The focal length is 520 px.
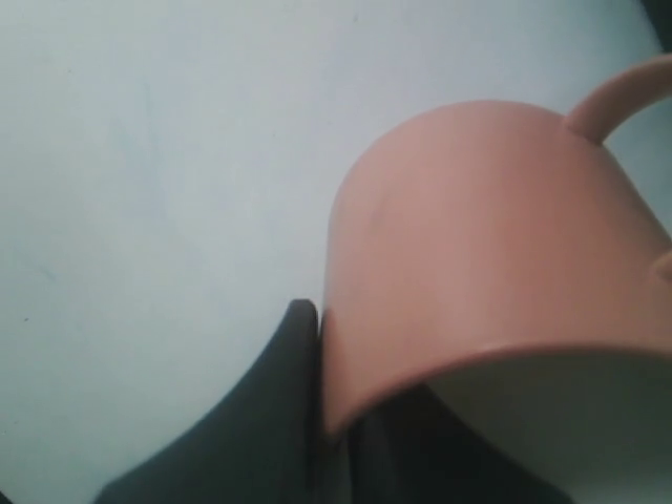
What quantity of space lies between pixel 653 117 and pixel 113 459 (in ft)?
0.847

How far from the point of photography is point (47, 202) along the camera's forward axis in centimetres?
19.3

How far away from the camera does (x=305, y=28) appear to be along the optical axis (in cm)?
18.0

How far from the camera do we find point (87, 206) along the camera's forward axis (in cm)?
19.4

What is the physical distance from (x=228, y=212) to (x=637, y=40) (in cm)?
16.0

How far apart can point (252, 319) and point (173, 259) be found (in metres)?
0.039

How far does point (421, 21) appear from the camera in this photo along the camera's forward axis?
0.180 metres

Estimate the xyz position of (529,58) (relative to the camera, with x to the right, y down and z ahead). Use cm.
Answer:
(6.9, -6.1, 18.5)

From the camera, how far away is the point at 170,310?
20.7 cm

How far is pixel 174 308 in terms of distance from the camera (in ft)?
0.679

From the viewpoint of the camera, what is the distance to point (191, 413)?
0.220 m

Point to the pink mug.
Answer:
(494, 240)

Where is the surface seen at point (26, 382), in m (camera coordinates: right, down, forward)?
(-0.126, 0.063, 0.213)

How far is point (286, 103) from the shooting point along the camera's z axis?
0.186m

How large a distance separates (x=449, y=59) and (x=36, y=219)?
0.163 m
